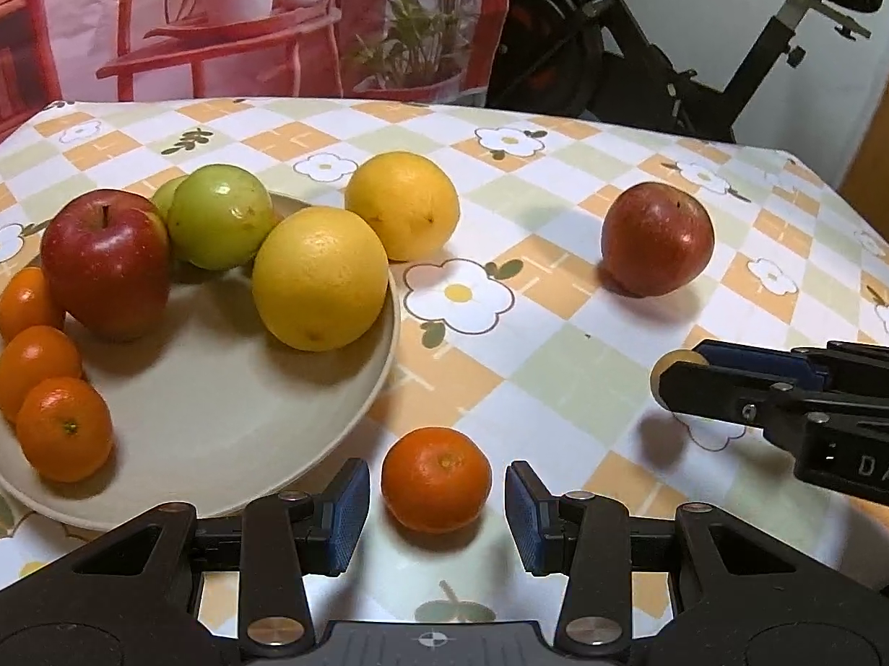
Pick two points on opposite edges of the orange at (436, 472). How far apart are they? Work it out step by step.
Physical size ≈ 3.5 cm
Edge pixels: (436, 427), (436, 533)
Apparent size = 533 − 427 = 106 px
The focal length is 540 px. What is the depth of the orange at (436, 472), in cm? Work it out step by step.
Distance from the camera = focal length × physical size / apparent size = 540 × 3.5 / 106 = 17.8 cm
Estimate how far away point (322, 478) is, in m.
0.190
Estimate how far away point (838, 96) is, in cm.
98.2
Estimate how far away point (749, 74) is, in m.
0.924
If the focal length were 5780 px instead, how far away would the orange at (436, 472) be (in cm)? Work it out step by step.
Distance from the camera = focal length × physical size / apparent size = 5780 × 3.5 / 106 = 190.8 cm
